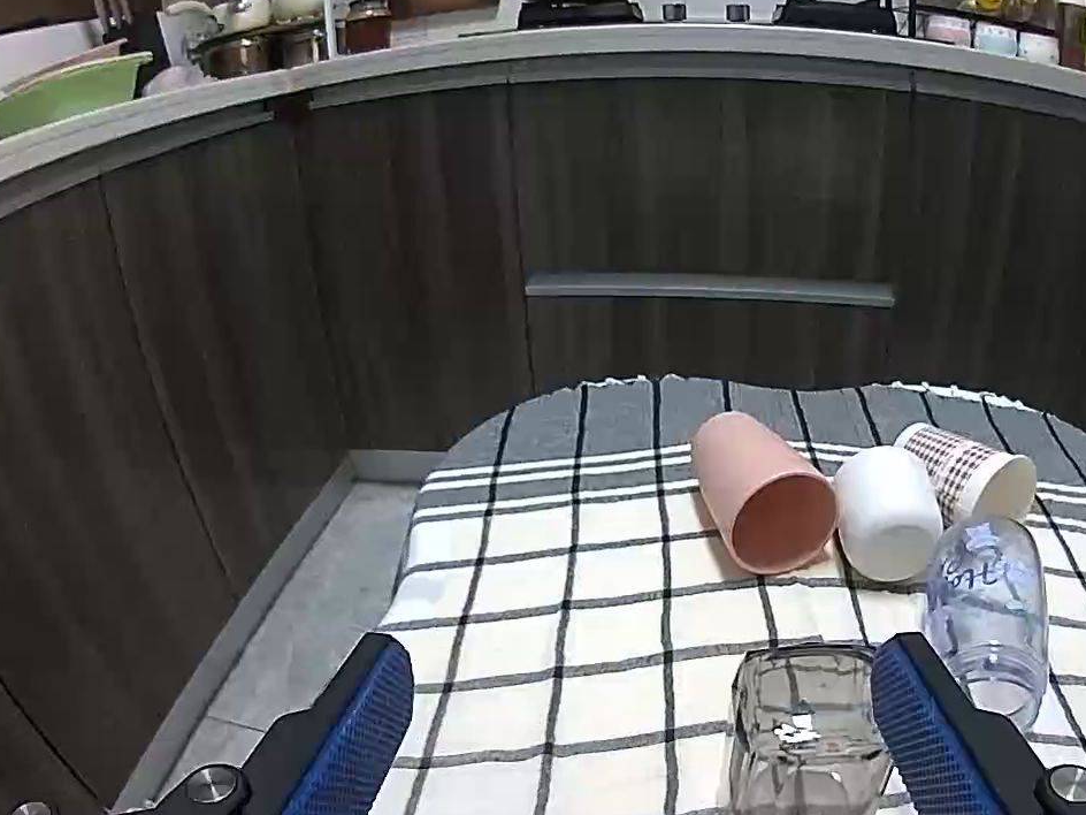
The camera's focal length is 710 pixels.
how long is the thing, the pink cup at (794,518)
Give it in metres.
0.118 m
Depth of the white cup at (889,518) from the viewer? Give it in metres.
0.402 m
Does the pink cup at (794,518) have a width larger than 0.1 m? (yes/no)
no
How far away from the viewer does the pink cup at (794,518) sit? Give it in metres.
0.452 m
